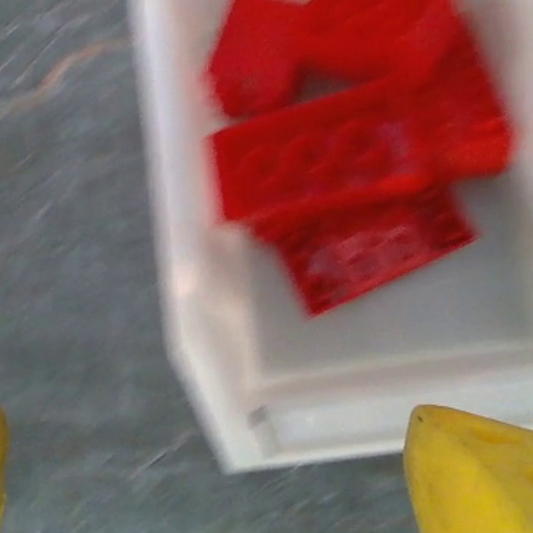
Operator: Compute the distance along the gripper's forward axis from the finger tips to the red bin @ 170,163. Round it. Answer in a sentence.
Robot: Only counting the approach direction, the red bin @ 170,163 is forward of the fingertip plane by 3 inches.
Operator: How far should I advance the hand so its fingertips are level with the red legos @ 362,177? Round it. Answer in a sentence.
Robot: Projected onto the approach axis, the distance from the fingertips to the red legos @ 362,177 comes to 4 inches.
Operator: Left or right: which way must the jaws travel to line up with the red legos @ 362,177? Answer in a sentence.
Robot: The side of the gripper that the red legos @ 362,177 is on is the right.
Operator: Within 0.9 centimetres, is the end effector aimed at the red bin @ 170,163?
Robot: nope
